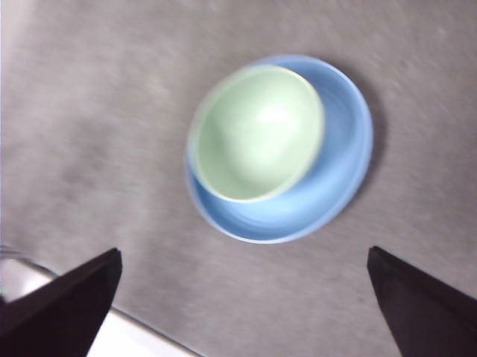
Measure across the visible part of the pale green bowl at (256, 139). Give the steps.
Physical span ~ 13.3 cm
Opposite edges: (256, 66), (256, 199)
Span in pixels = 199 - 66 = 133 px
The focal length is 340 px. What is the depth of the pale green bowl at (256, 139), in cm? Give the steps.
Distance = focal length * physical span / span in pixels = 340 * 13.3 / 133 = 34.0 cm
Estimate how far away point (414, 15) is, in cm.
33.4
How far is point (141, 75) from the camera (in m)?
0.491
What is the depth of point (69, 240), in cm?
47.6
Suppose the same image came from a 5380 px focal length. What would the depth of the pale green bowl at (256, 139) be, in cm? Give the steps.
Distance = focal length * physical span / span in pixels = 5380 * 13.3 / 133 = 538.0 cm
